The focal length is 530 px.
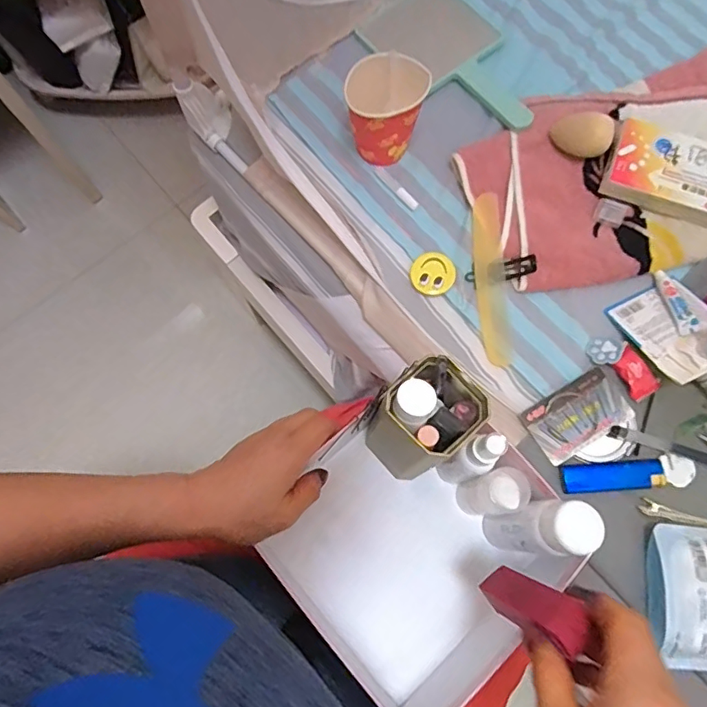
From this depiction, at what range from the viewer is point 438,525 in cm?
48.4

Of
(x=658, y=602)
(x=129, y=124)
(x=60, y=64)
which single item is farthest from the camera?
(x=129, y=124)

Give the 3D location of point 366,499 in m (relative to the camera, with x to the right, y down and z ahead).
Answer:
(0.012, 0.136, 0.490)

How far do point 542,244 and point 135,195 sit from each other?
2.973 ft

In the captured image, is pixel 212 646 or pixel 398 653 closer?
pixel 212 646

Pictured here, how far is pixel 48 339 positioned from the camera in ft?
3.390

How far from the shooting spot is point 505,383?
1.584 ft

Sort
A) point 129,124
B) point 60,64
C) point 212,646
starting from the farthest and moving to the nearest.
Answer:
point 129,124 > point 60,64 > point 212,646

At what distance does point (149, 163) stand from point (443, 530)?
984 mm

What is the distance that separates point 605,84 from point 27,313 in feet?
3.448

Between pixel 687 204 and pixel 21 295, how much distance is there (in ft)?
3.662

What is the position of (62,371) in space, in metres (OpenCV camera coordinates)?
(-0.556, 0.035, 1.005)

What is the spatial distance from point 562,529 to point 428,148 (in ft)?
1.279

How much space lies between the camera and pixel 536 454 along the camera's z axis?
465 mm

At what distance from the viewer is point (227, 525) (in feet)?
1.195

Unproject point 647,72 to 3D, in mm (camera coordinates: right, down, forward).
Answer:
(313, -299, 561)

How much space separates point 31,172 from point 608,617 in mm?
1276

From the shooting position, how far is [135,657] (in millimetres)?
232

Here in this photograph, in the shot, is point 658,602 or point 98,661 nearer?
point 98,661

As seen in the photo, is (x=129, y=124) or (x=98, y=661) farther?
(x=129, y=124)

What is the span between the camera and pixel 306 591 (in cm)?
45.9

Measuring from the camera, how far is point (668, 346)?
0.465 meters

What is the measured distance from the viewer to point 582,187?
1.672 feet
